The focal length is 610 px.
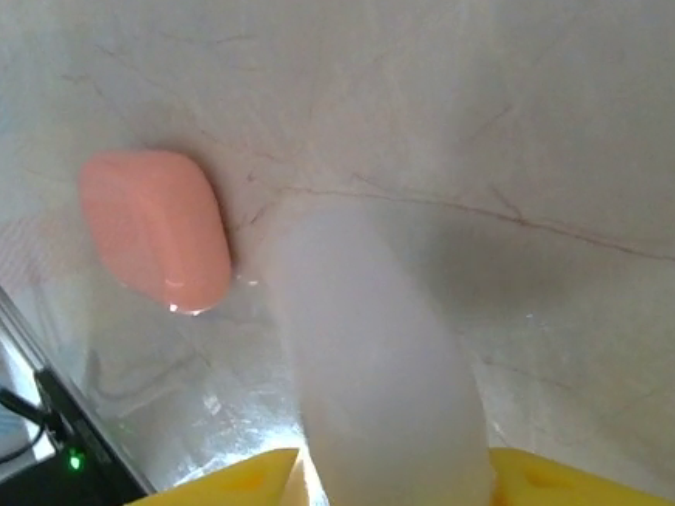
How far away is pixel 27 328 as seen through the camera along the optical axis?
0.476 m

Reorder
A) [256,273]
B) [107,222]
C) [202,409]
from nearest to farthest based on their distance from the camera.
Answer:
[256,273] → [107,222] → [202,409]

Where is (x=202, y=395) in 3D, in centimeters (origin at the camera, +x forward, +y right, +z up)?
(23.0, -5.0, -5.3)

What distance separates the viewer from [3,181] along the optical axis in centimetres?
35.8

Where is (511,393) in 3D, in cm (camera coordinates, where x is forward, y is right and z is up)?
(10.6, 3.1, -2.5)

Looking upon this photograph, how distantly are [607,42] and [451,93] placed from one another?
2.6 centimetres

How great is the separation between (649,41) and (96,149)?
19.6 centimetres

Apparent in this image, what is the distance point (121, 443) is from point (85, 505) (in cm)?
5.8

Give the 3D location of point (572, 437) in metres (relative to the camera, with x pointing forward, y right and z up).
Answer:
(0.099, 0.039, -0.031)

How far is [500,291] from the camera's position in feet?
0.328

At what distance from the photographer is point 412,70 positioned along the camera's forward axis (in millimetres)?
98

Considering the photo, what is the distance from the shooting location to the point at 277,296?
15.3cm

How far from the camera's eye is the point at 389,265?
0.119 meters

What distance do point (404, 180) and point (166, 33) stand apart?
8.4 cm

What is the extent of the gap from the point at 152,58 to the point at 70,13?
54 mm

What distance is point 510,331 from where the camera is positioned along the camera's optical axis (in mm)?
102

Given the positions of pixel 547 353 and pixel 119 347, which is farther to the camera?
pixel 119 347

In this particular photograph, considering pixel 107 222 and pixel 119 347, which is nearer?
pixel 107 222

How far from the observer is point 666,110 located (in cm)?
7.0

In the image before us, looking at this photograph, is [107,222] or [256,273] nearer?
[256,273]

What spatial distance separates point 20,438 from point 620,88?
81.7 centimetres

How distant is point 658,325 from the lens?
80 millimetres

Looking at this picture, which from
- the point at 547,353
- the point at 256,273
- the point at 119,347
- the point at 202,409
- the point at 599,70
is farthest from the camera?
the point at 119,347
